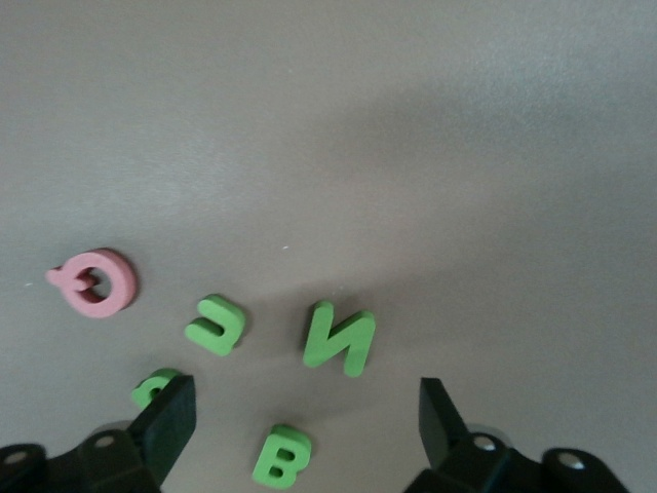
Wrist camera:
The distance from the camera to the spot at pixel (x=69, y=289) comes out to 7.5 inches.
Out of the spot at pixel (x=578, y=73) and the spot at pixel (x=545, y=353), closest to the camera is the spot at pixel (x=578, y=73).
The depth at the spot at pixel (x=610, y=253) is 7.3 inches.
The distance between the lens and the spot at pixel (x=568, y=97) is 6.7 inches.
